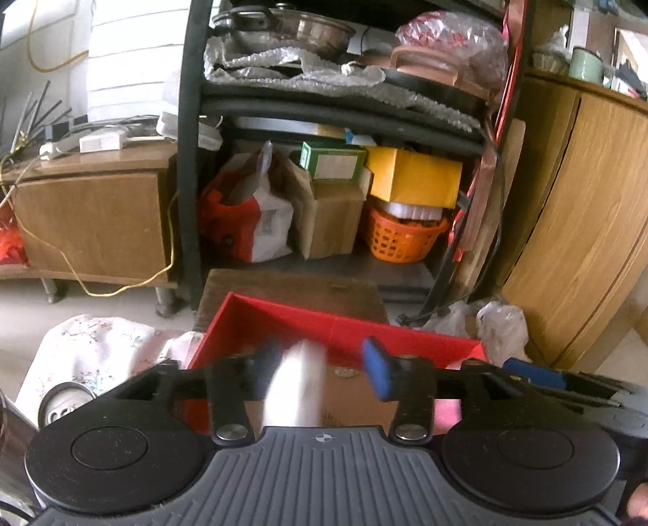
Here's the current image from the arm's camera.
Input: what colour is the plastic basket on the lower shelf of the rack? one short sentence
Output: The basket is orange.
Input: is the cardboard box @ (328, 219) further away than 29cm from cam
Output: yes
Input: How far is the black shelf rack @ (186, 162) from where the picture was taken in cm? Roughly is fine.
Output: 44cm
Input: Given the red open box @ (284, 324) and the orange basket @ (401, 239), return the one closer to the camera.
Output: the red open box
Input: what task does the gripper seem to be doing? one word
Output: Picking
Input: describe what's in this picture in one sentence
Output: A black gripper holds a whitish object over an open red box, with a black rack of pans, boxes and bags behind it and wooden cabinets on either side.
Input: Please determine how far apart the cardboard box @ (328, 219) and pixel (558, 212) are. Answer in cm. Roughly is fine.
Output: 57cm
